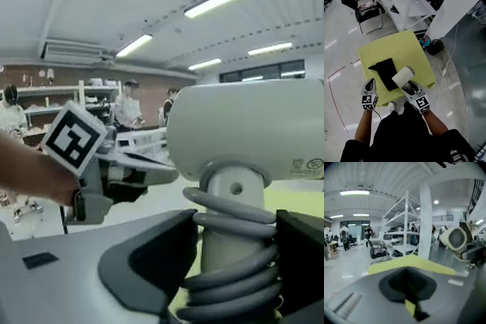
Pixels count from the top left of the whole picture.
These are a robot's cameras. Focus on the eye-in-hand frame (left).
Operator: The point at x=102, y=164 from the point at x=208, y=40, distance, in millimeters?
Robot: 4697
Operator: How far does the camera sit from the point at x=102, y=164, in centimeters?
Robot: 24.1
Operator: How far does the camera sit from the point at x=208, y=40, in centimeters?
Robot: 361.4
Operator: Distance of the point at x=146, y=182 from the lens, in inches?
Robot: 10.4
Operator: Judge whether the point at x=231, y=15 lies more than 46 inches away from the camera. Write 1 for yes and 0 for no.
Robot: 1
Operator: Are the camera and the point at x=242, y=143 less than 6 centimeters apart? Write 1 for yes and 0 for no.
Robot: 0
